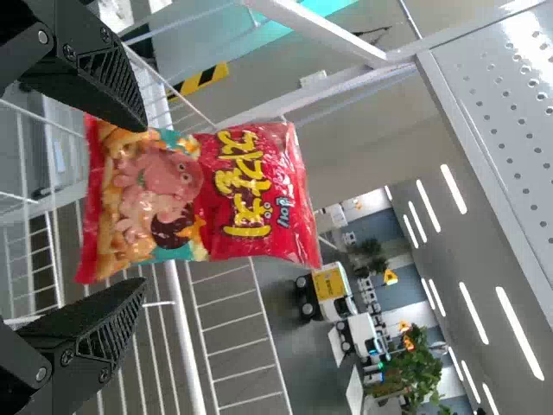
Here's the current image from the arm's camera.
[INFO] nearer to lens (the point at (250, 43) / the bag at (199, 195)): the bag at (199, 195)
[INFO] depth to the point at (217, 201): 1.0 feet
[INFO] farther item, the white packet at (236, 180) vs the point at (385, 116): white packet not visible
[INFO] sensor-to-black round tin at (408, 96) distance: no black round tin in view
